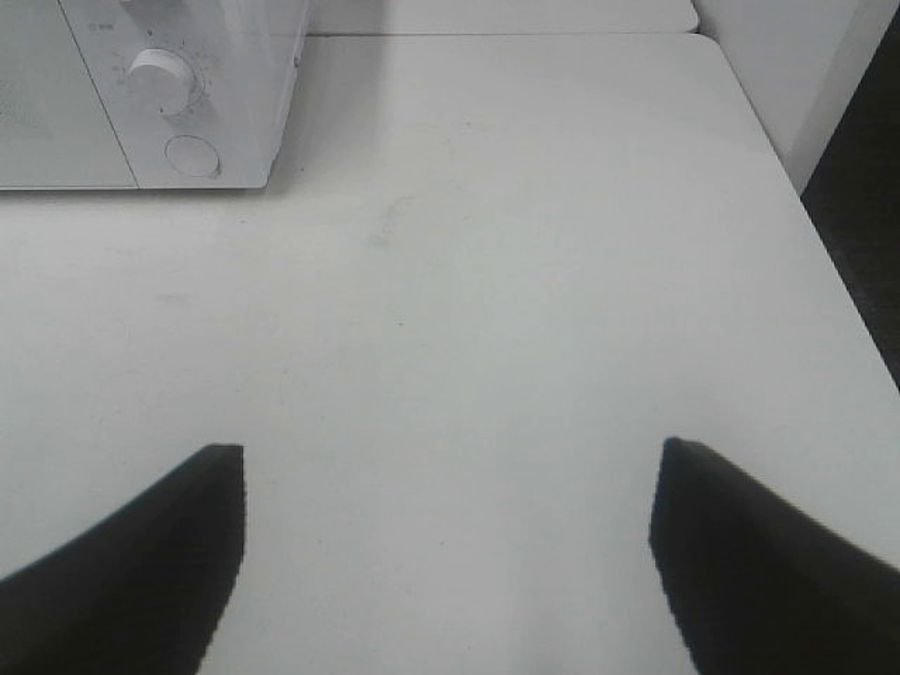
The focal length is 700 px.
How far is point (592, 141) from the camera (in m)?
0.586
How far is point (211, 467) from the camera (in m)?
0.104
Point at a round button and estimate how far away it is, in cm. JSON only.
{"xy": [191, 155], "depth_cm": 49.4}
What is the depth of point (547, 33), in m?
0.697
